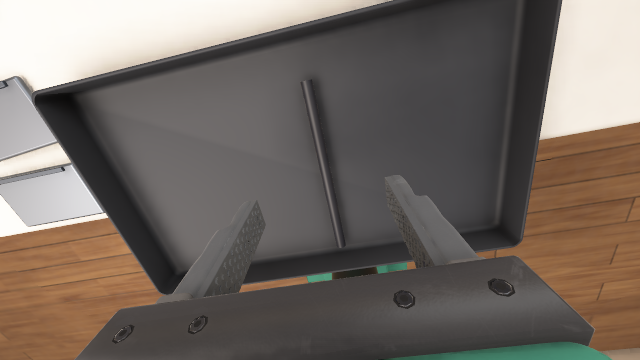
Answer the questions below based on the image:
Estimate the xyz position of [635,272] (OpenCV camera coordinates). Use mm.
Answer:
(1621, 475, 1224)

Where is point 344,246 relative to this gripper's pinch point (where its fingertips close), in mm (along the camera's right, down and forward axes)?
(25, 58, 105)

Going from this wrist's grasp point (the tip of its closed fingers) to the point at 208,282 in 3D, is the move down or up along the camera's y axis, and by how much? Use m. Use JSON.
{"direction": "down", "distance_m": 0.025}

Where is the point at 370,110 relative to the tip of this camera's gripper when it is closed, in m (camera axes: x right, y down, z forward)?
(0.043, -0.075, 0.057)

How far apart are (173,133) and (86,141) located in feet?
0.248

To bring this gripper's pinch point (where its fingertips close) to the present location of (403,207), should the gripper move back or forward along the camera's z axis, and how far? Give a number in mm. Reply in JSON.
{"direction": "back", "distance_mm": 42}

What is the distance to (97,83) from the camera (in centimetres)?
19.1

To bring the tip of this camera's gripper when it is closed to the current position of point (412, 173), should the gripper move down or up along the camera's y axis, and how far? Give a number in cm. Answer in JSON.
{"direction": "up", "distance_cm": 2.0}

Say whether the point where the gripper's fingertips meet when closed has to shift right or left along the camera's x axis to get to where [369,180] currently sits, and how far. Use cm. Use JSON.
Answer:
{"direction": "right", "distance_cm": 4.8}

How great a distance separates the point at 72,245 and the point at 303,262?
1.614 meters

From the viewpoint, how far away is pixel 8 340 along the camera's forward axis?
1579mm

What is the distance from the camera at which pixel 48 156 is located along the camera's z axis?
0.782 feet

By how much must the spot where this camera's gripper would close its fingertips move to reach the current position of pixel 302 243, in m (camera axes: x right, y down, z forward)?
(-0.021, 0.058, 0.118)

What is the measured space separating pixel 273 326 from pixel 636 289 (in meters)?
2.162

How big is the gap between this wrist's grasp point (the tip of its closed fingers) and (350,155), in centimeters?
8.8

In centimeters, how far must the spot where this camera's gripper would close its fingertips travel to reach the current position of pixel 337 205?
9.0

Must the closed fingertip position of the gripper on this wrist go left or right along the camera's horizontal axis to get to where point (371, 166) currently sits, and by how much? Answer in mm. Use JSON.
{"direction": "right", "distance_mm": 48}

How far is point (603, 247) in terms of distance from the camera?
1166mm

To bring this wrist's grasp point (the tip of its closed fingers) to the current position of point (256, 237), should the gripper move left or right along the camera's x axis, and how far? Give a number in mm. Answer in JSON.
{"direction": "left", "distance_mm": 38}

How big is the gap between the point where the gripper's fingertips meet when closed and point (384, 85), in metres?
0.118
